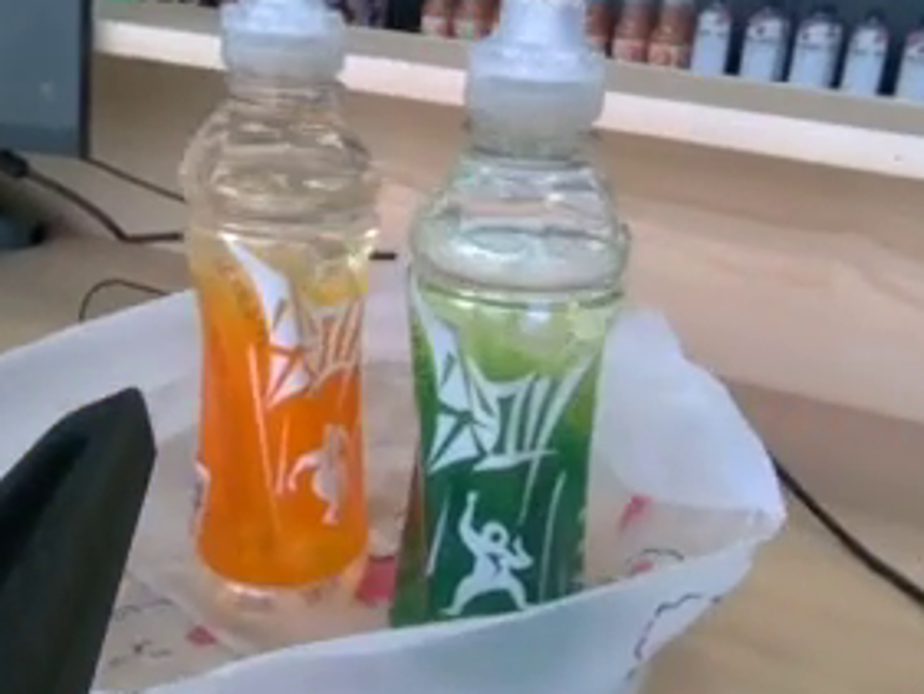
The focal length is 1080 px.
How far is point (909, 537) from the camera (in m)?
0.515
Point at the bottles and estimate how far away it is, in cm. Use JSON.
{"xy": [267, 304], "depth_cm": 35.6}
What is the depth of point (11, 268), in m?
0.747
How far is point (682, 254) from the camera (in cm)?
65.1
